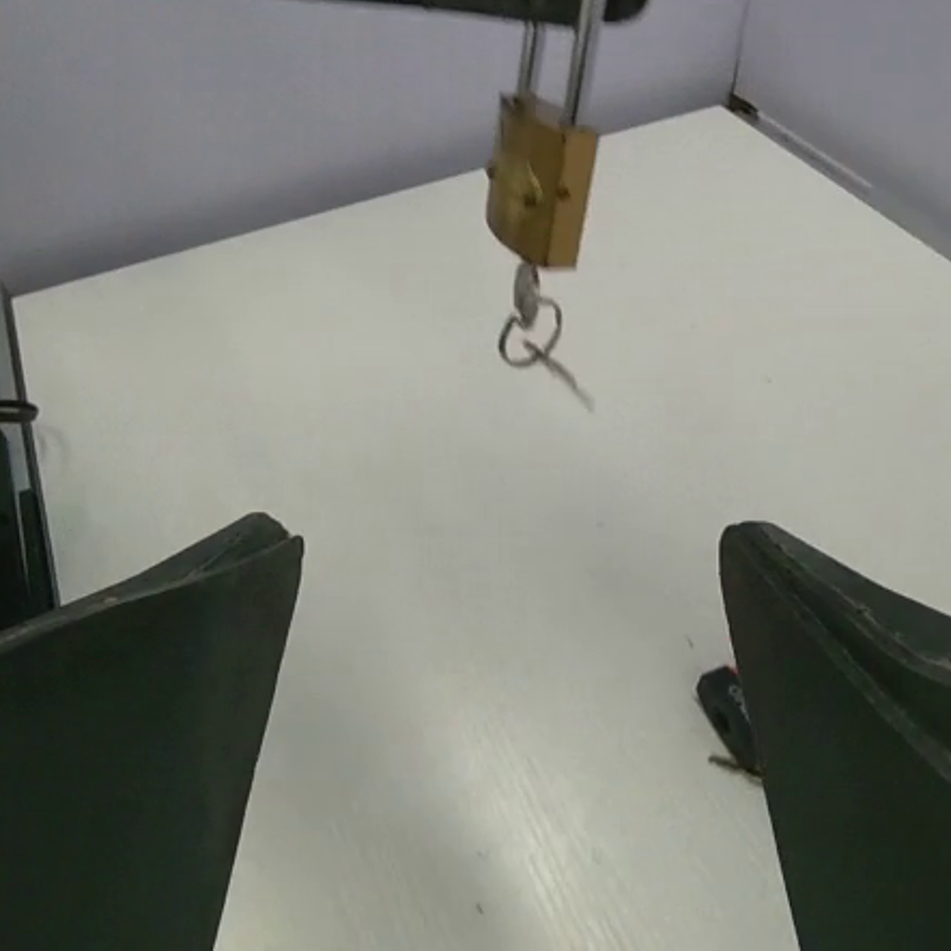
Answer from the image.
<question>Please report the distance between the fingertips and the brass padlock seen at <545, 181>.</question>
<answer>64 mm</answer>
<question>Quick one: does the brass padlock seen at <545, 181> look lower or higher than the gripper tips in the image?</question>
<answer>higher</answer>
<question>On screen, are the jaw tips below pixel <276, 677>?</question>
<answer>no</answer>
